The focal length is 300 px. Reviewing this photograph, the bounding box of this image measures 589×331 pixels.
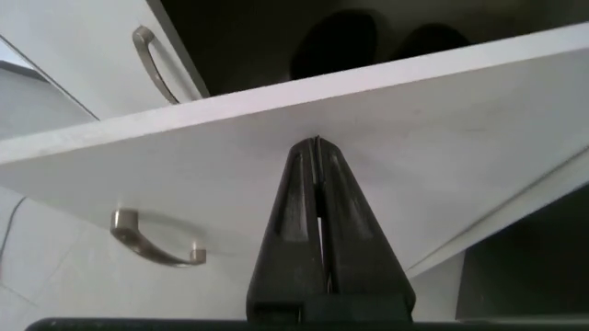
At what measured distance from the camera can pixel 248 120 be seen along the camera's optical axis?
0.398 feet

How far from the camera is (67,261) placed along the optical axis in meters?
1.029

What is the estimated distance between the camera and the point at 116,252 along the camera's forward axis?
3.325 ft

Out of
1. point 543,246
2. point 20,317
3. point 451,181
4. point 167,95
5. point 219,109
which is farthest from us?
point 20,317

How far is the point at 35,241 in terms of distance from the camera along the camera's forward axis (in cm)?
107.7

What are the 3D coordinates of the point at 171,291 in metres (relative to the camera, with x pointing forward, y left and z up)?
(0.937, 0.369, -0.397)

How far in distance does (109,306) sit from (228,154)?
1070mm

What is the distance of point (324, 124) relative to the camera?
0.128 m

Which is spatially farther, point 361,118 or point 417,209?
point 417,209

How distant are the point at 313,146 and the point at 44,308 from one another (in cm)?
126.6

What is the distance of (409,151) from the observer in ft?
0.502

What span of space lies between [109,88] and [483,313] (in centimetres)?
80.7

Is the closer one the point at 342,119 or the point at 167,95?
the point at 342,119

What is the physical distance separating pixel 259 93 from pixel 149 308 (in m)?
1.025

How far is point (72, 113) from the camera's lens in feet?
4.352

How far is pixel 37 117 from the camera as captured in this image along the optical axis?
135.3cm

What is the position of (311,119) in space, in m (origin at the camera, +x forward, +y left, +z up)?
(0.125, -0.009, 0.018)

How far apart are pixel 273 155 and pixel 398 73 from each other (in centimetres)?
6.6

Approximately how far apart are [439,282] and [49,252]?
50.33 inches

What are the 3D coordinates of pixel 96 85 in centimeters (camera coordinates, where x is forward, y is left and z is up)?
(37.4, 24.1, 9.8)

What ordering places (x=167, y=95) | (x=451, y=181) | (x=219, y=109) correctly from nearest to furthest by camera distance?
1. (x=219, y=109)
2. (x=451, y=181)
3. (x=167, y=95)

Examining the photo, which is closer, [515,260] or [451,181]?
[451,181]

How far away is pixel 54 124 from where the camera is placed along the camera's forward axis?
51.79 inches
